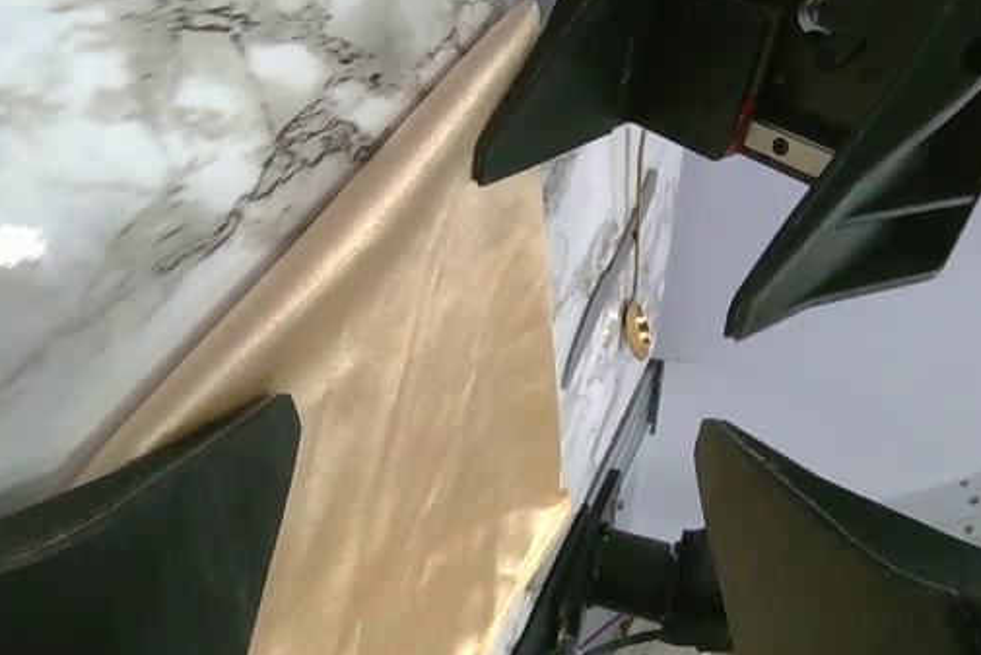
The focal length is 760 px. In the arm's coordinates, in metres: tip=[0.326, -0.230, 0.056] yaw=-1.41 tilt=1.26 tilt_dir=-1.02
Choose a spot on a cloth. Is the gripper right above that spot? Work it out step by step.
Cloth: at (403, 327)
Spot straight below the gripper: (307, 401)
Offset right in the picture ≈ 0.048 m
Offset up in the picture ≈ -0.006 m (measured in the arm's xy plane; from this camera angle, the point appears above the landing spot)
Picture right, in the arm's axes = (cos(yaw), sin(yaw)) = (cos(-1.41), sin(-1.41)) = (0.160, -0.987)
Picture up, in the arm's axes = (-sin(yaw), cos(yaw)) = (0.987, 0.160)
Move = offset right · picture right + offset up · picture up = 0.048 · (0.160, -0.987) + (-0.006) · (0.987, 0.160) = (0.002, -0.048) m
New position = tip + move = (0.326, -0.230) + (0.002, -0.048) = (0.328, -0.278) m
Length of the move = √(0.002² + (-0.048)²) = 0.048 m
Lined up (within 0.02 m)? 0.048 ≥ 0.02, so no
